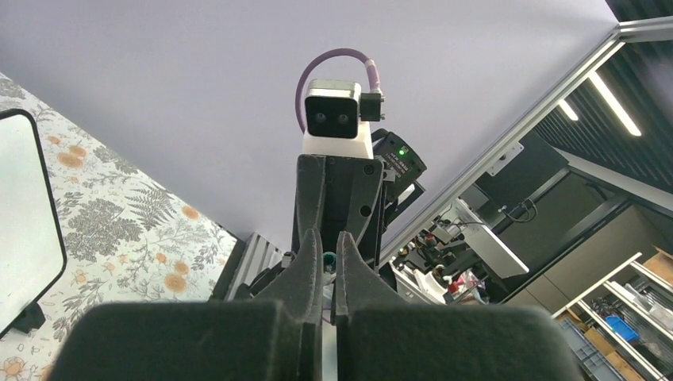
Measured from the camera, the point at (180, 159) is 0.8 m away.
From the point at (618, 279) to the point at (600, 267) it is 0.5 m.
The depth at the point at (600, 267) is 4.0 m.
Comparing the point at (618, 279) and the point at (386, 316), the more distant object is the point at (618, 279).
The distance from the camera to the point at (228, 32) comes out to 0.7 m.
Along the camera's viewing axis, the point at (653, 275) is 3.4 m out.
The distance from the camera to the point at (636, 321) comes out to 3.2 m.
